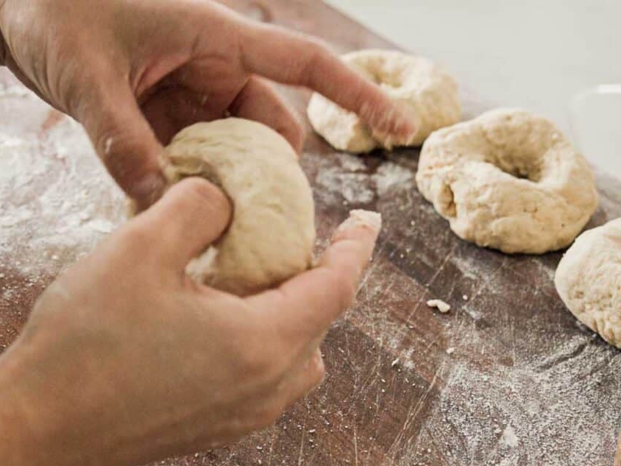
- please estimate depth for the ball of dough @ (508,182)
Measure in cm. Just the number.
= 53.5
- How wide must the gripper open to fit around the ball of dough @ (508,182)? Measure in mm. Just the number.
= 92
